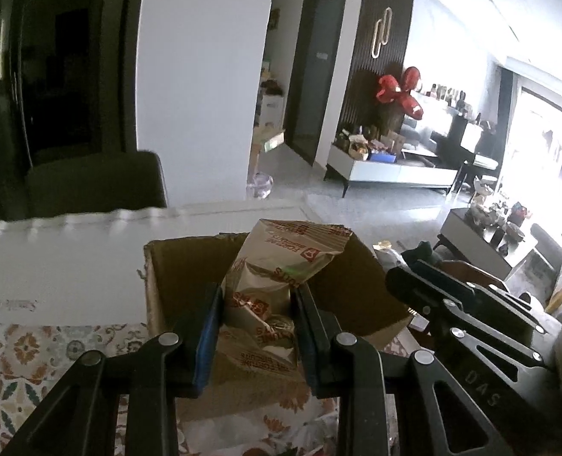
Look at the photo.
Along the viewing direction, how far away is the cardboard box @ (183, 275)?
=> 27.0 centimetres.
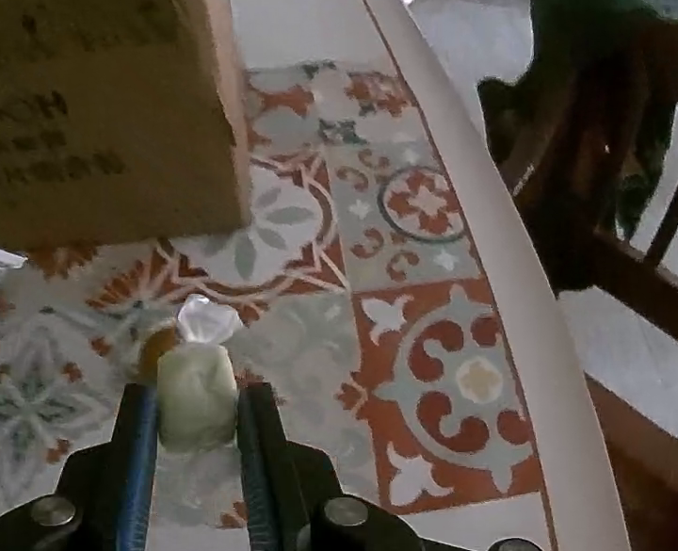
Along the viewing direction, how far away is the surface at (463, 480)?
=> 19.9 centimetres.
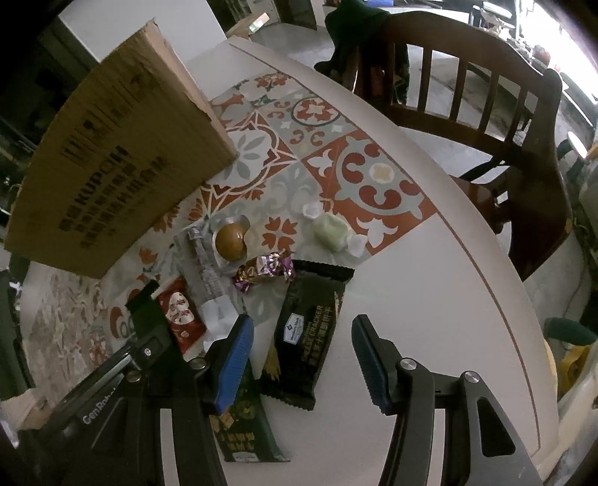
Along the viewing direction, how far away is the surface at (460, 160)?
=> 89.8 centimetres.
